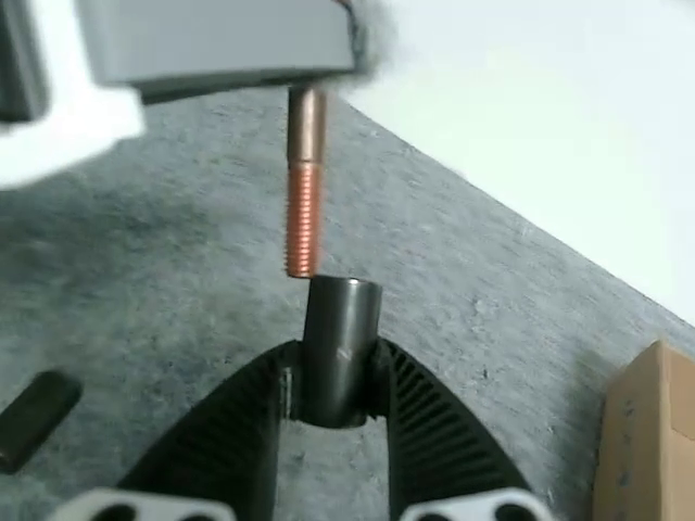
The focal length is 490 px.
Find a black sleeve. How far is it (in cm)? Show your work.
Pixel: (340, 315)
Edge pixels: (325, 426), (344, 278)
Size in the image = √((344 − 325)² + (426 − 278)²) = 149 px
Actual size ≈ 3.7 cm
Distance from the camera = focal length × actual size / size in the image = 490 × 3.7 / 149 = 12.2 cm
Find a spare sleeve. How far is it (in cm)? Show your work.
Pixel: (35, 416)
Edge pixels: (11, 403), (49, 435)
Size in the image = √((49 − 11)² + (435 − 403)²) = 50 px
Actual size ≈ 1.8 cm
Distance from the camera = focal length × actual size / size in the image = 490 × 1.8 / 50 = 17.6 cm
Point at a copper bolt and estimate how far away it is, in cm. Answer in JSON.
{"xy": [303, 195], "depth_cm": 12.7}
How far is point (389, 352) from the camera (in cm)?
12.3
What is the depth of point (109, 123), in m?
0.067
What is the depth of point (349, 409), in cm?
12.1
